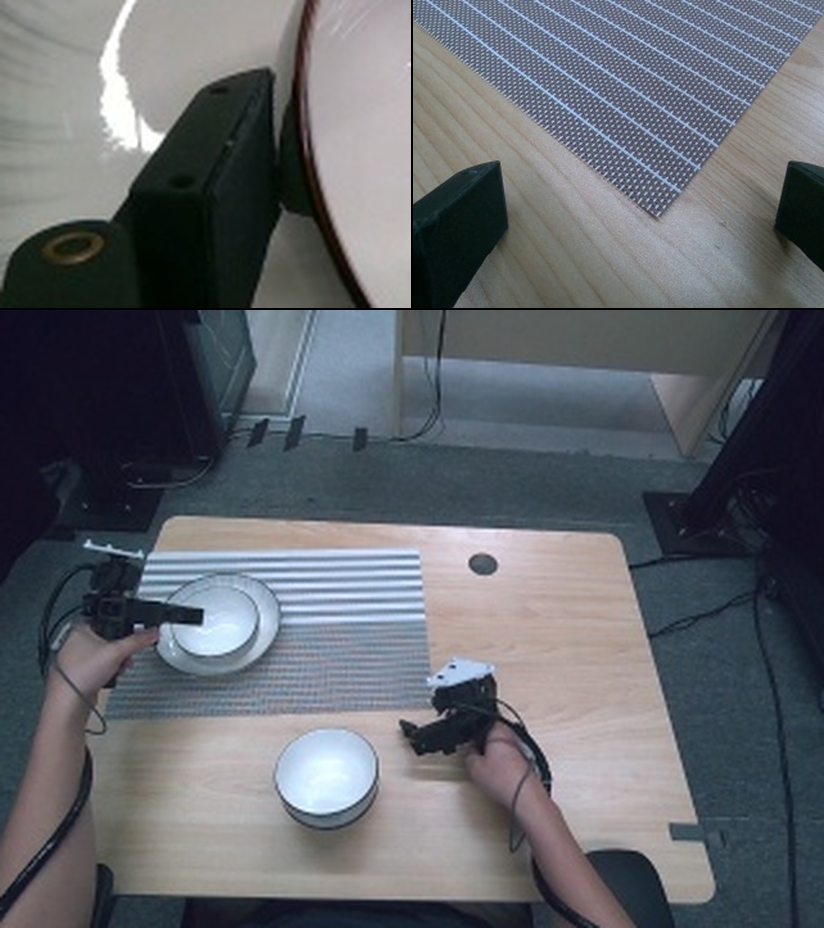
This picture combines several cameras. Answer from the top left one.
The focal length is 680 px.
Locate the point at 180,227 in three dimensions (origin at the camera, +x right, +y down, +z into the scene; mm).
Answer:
(-2, 8, 76)

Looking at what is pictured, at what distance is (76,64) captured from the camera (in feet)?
0.528

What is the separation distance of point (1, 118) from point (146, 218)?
7.8cm

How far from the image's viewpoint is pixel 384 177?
16.3 cm

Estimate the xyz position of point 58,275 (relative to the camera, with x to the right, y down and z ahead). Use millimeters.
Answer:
(-13, 11, 73)

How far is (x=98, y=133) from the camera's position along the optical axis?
0.162 m

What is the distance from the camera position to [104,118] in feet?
0.534

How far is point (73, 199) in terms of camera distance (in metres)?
0.155

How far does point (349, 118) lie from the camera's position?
0.163m

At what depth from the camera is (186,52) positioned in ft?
0.558

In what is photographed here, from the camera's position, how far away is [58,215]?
152mm

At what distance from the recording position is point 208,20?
172 mm

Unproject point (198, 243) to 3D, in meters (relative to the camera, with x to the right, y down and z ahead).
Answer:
(0.000, 0.009, 0.076)
